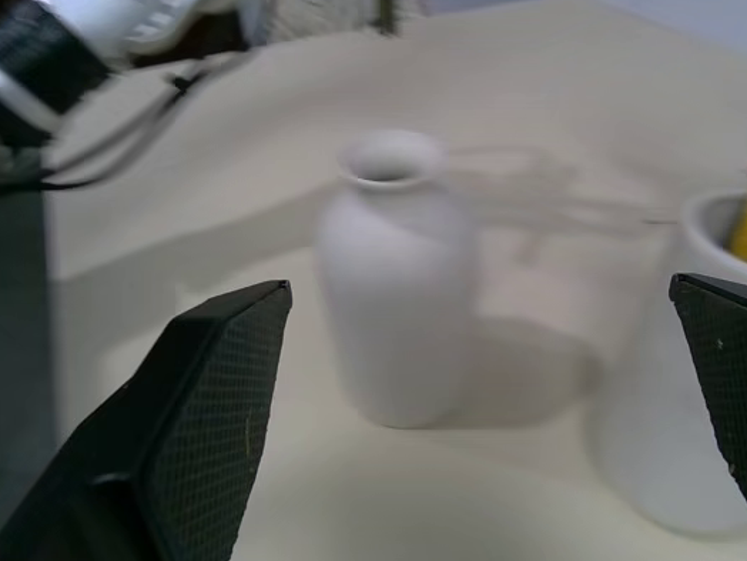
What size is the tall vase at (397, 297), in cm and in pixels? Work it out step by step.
Real span: about 14.4 cm
Opposite edges: (397, 132), (397, 427)
Apparent span = 427 - 132 = 295 px
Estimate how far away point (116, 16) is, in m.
0.28
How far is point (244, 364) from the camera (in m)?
0.08
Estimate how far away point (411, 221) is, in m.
0.23
